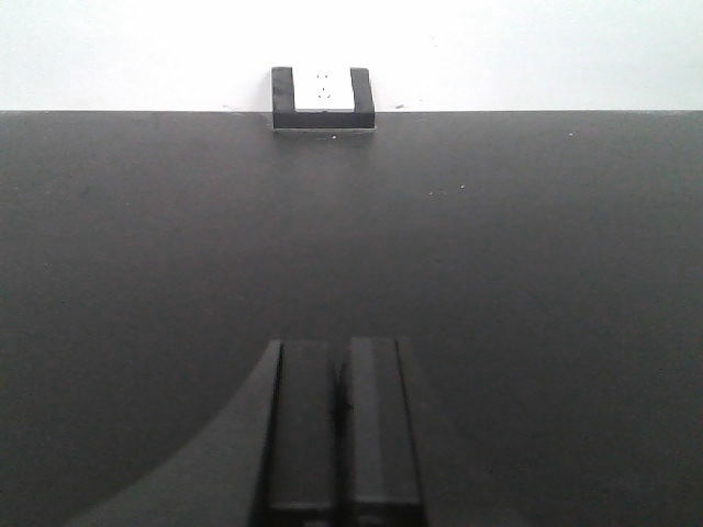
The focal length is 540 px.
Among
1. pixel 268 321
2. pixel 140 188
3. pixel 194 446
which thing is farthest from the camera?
pixel 140 188

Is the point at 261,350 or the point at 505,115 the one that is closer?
the point at 261,350

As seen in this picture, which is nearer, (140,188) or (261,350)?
(261,350)

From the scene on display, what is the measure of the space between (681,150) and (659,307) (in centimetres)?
43.8

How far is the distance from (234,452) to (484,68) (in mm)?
869

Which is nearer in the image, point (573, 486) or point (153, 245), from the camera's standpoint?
point (573, 486)

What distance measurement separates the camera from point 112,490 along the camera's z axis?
0.863ft

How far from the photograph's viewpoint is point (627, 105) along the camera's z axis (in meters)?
0.929

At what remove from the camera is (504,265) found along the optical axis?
463 millimetres

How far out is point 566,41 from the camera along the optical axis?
0.850 meters

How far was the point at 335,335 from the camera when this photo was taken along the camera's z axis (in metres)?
0.373

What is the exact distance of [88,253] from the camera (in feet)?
1.488

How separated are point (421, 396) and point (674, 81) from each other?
102.9cm

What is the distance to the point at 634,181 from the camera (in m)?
0.643

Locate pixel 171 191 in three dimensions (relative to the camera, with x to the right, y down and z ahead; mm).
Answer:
(-174, -52, 570)

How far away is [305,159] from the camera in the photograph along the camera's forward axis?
66.8 cm

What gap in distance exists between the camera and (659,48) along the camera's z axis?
0.880 m

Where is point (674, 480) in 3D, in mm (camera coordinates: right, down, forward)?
(172, 122, 280)

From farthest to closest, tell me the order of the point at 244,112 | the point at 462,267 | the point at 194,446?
the point at 244,112 → the point at 462,267 → the point at 194,446

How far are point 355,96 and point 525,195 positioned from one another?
0.309 meters

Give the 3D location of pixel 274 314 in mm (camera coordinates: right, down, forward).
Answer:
(-46, 53, 391)

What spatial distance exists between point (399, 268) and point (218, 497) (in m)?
0.388

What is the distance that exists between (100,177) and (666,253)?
1.863ft
